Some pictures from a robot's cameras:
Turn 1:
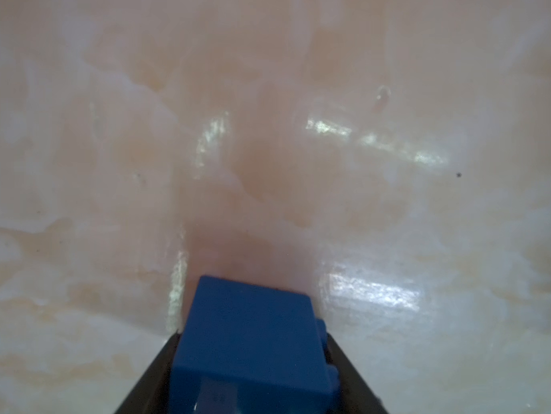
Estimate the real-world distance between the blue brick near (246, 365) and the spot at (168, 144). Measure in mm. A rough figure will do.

Around 60 millimeters.

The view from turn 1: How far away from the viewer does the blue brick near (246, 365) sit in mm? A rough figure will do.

Around 70 millimeters.

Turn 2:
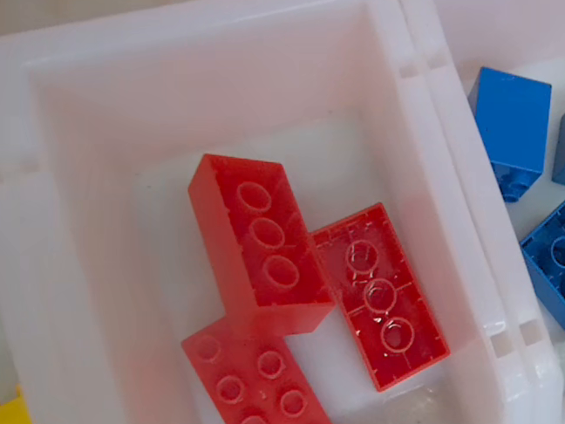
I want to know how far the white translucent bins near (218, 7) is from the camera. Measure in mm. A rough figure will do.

Around 203 millimeters.

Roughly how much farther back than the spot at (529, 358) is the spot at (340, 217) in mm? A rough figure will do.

Around 97 millimeters.

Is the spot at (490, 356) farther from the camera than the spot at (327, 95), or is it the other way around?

The spot at (327, 95).

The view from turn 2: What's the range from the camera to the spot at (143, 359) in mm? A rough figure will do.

Around 207 millimeters.

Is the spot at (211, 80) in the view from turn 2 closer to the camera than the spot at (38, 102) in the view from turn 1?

No.

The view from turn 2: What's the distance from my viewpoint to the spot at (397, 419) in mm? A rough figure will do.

Around 237 millimeters.

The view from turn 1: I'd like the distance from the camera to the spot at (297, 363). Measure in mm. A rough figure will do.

Around 74 millimeters.

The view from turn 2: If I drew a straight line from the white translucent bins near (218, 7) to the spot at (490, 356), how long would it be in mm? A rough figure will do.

Around 129 millimeters.

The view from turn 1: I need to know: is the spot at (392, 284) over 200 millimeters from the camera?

No.

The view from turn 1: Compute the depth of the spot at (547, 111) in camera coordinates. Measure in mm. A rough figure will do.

Around 78 millimeters.

